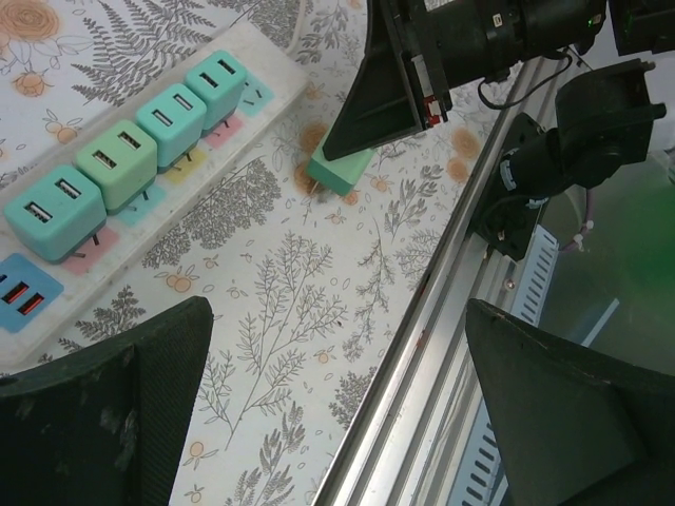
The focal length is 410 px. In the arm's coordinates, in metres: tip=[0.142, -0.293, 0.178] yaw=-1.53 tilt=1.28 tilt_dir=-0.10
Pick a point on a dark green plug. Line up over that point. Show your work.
Dark green plug: pixel (340, 169)
Spot straight below the gripper: (243, 360)
Offset right in the image ≈ 0.061 m
Offset up in the image ≈ 0.155 m
Image right, in the arm's axes = (cos(yaw), sin(yaw)) = (cos(-1.53), sin(-1.53)) = (0.041, -0.999)
Image up, in the arm's axes = (-sin(yaw), cos(yaw)) = (0.999, 0.041)
Move = offset right * image right + offset up * image up = 0.061 * (0.041, -0.999) + 0.155 * (0.999, 0.041) = (0.157, -0.055) m
Target = tip + move = (0.142, -0.293) + (0.157, -0.055) = (0.299, -0.348) m
Length of the move = sqrt(0.157^2 + (-0.055)^2) = 0.166 m
Lined up before the move (within 0.02 m)? 0.166 >= 0.02, so no
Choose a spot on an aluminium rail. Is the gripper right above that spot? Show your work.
Aluminium rail: pixel (443, 348)
Spot straight below the gripper: (243, 360)
Offset right in the image ≈ 0.178 m
Offset up in the image ≈ 0.020 m
Image right, in the arm's axes = (cos(yaw), sin(yaw)) = (cos(-1.53), sin(-1.53)) = (0.041, -0.999)
Image up, in the arm's axes = (-sin(yaw), cos(yaw)) = (0.999, 0.041)
Move = offset right * image right + offset up * image up = 0.178 * (0.041, -0.999) + 0.020 * (0.999, 0.041) = (0.027, -0.177) m
Target = tip + move = (0.142, -0.293) + (0.027, -0.177) = (0.169, -0.470) m
Length of the move = sqrt(0.027^2 + (-0.177)^2) = 0.179 m
Lined up (within 0.02 m)? 0.179 >= 0.02, so no
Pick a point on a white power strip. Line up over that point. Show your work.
White power strip: pixel (283, 76)
Spot straight below the gripper: (243, 360)
Offset right in the image ≈ 0.006 m
Offset up in the image ≈ 0.228 m
Image right, in the arm's axes = (cos(yaw), sin(yaw)) = (cos(-1.53), sin(-1.53)) = (0.041, -0.999)
Image up, in the arm's axes = (-sin(yaw), cos(yaw)) = (0.999, 0.041)
Move = offset right * image right + offset up * image up = 0.006 * (0.041, -0.999) + 0.228 * (0.999, 0.041) = (0.228, 0.003) m
Target = tip + move = (0.142, -0.293) + (0.228, 0.003) = (0.370, -0.290) m
Length of the move = sqrt(0.228^2 + 0.003^2) = 0.228 m
Lined up before the move (within 0.02 m)? 0.228 >= 0.02, so no
